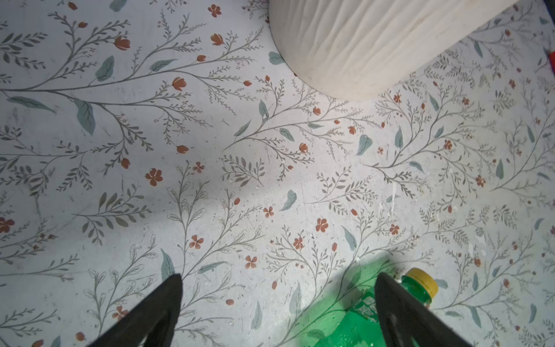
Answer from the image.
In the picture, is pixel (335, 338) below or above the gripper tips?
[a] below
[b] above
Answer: a
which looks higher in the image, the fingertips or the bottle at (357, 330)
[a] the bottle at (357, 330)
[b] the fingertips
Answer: b
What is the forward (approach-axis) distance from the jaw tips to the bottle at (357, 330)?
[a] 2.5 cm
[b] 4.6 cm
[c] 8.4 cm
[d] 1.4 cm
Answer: b
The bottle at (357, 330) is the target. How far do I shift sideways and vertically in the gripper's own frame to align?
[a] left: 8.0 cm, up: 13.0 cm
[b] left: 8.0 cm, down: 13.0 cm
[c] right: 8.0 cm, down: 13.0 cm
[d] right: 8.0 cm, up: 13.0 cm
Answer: c
